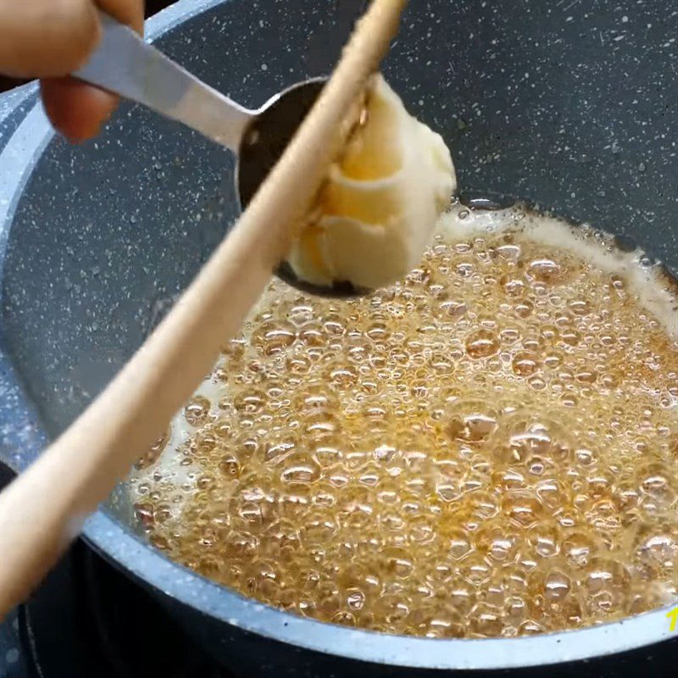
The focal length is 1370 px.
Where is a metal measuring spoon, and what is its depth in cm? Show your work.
Pixel: (208, 114)
Endpoints: (101, 20), (363, 290)
Apparent size = sqrt((363 - 101)**2 + (290 - 20)**2) = 376 px
Physical size ~ 9.1 cm
Distance from the camera = focal length * physical size / apparent size = 1370 * 9.1 / 376 = 33.2 cm
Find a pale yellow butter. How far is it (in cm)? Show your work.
Pixel: (378, 199)
Endpoints: (330, 284), (417, 121)
Apparent size = sqrt((417 - 330)**2 + (284 - 121)**2) = 185 px
Physical size ~ 4.3 cm
Distance from the camera = focal length * physical size / apparent size = 1370 * 4.3 / 185 = 31.8 cm
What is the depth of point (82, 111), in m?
0.328
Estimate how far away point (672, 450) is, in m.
0.406
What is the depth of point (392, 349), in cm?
43.4
